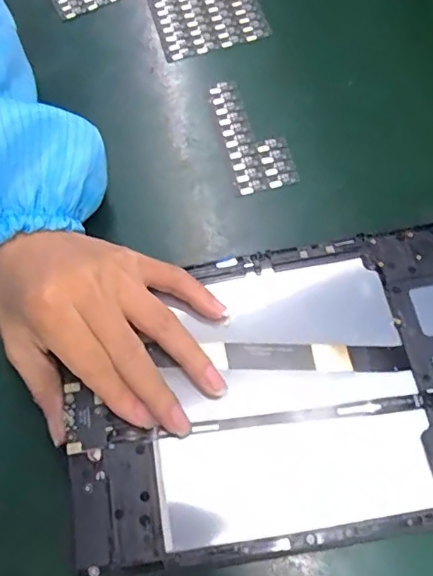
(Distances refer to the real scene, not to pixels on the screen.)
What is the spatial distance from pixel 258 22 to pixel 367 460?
365mm

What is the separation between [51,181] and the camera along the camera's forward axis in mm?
305

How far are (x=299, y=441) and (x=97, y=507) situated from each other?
251 millimetres

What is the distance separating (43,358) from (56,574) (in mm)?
118

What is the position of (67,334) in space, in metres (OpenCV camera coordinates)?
(-0.073, 0.023, 0.258)

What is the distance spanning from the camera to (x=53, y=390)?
28.2cm

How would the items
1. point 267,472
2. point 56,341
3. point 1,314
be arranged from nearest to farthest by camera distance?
point 56,341, point 1,314, point 267,472

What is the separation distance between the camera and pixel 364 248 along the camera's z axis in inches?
11.84

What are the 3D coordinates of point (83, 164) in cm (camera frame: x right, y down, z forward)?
(-8.0, -7.4, 31.4)

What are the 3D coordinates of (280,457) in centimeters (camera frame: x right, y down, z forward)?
(5.5, 14.7, 47.0)

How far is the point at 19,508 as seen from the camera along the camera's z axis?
0.310m

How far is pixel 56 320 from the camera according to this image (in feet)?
0.840

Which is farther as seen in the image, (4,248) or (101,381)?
(4,248)

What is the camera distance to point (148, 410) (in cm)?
26.8

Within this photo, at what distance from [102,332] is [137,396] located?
37 mm

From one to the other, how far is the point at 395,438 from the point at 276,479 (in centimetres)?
10.6

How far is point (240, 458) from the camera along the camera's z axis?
1.554ft

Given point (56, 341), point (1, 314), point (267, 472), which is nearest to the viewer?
point (56, 341)

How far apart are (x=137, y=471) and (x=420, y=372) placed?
0.497ft

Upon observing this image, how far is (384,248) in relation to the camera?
0.990 ft

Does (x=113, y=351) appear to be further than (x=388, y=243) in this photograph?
No

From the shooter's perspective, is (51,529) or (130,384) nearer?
(130,384)

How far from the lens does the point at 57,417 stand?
280mm
